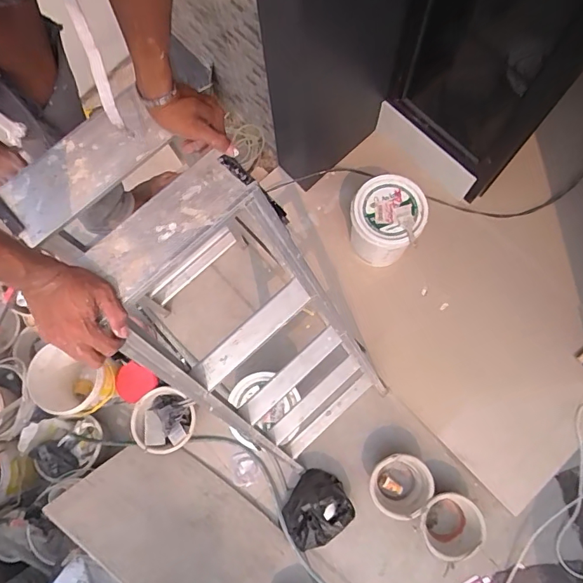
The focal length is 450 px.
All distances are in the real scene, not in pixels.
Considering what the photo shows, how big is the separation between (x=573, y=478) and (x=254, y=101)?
93.38 inches

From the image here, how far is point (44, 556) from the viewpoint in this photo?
67.39 inches

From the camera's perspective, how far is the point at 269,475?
206.4cm

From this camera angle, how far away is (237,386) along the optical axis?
1828mm

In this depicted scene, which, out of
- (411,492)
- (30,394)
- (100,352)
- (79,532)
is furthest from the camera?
(411,492)

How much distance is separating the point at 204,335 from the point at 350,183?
96.0cm

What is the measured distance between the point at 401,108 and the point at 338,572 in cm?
200.9

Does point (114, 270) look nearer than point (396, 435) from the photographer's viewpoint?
Yes

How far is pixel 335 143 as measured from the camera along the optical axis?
1.847 meters

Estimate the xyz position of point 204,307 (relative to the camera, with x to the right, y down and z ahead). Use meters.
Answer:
(-0.406, 0.073, 2.128)

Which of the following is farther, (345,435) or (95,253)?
(345,435)

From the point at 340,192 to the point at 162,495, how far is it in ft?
4.931

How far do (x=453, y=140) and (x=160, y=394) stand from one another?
167.9cm

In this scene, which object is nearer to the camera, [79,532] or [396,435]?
[79,532]

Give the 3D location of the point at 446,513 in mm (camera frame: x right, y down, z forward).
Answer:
(730, 1043, 2138)

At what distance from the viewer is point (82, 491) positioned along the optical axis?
1.671 metres

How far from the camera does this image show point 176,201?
1.893ft

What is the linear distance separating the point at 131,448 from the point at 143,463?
8.0cm

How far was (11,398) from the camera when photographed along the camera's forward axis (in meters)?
1.755

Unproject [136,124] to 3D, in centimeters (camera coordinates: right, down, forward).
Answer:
(-20.9, -22.4, 61.1)

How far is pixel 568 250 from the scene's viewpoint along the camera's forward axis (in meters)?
2.053

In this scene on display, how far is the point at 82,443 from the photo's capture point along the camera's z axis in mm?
1945

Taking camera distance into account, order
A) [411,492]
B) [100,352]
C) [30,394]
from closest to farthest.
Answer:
[100,352]
[30,394]
[411,492]
